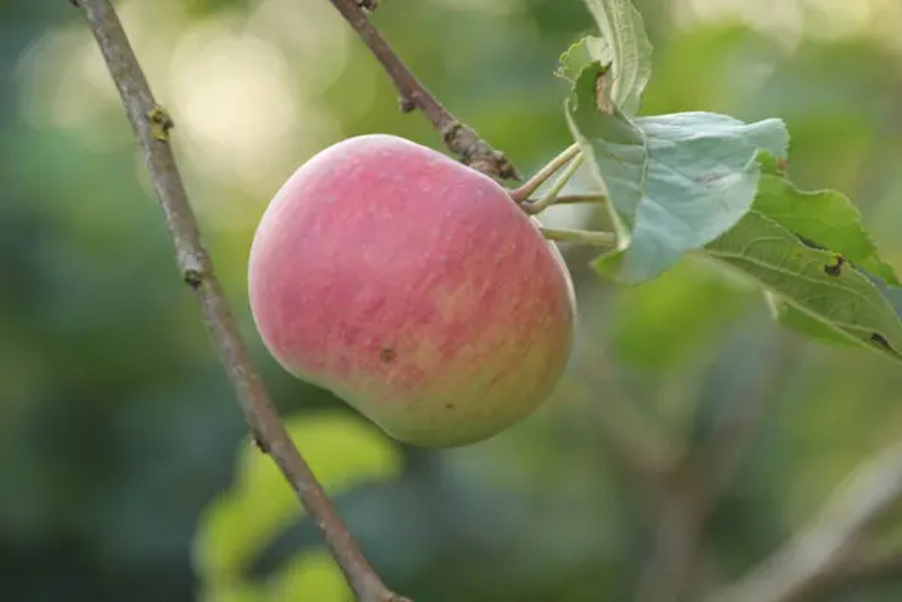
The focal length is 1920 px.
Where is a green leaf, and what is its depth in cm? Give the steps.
Location: (668, 176)
Edge pixels: (590, 167), (756, 185)
Apparent span = √((756 - 590)² + (185 - 167)²) = 167 px
True span ≈ 3.3 cm
Distance = focal length · true span / apparent span = 1920 · 3.3 / 167 = 37.9 cm
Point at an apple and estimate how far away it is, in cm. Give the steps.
Location: (411, 291)
Edge pixels: (275, 197), (552, 390)
Apparent span = √((552 - 275)² + (390 - 197)²) = 338 px
True span ≈ 7.5 cm
Distance = focal length · true span / apparent span = 1920 · 7.5 / 338 = 42.6 cm
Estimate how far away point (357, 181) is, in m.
0.43
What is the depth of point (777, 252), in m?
0.41
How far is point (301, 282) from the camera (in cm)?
42.7
